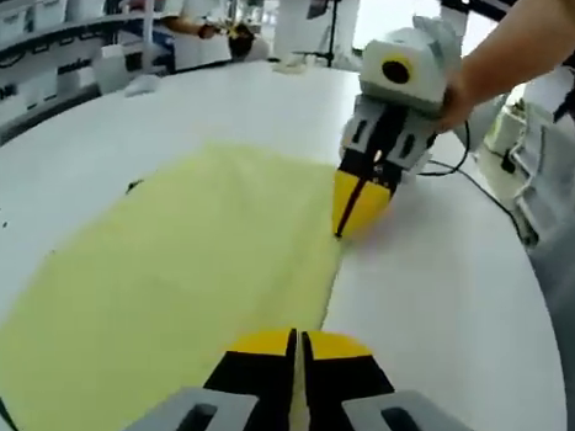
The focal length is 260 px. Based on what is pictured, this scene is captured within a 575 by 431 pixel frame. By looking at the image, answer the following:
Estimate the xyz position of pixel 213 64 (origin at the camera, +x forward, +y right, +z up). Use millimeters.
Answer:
(1330, -452, 890)

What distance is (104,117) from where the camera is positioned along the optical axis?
48.5 centimetres

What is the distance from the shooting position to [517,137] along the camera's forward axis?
2778 mm

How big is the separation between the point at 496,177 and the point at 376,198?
349.4cm

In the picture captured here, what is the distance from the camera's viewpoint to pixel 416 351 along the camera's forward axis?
13.2cm

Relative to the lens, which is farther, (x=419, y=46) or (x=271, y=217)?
(x=271, y=217)

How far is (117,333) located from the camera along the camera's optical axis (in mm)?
122

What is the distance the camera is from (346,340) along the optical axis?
0.092 meters

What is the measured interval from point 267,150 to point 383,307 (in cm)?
24.6

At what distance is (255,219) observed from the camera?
0.720 feet

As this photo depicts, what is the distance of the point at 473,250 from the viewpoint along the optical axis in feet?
0.689

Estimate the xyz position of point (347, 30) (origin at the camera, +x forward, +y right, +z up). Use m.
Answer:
(4.225, 1.158, 3.745)

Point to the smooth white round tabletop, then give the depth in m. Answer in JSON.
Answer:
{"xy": [446, 324], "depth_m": 0.146}

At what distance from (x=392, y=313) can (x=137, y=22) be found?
10.188 feet

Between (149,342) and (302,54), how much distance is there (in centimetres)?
200.6

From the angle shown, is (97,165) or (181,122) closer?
(97,165)

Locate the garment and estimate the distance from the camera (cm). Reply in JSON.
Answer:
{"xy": [170, 306], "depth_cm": 14.5}

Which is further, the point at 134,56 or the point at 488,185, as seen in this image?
the point at 134,56

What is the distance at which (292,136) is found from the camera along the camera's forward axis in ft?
1.306
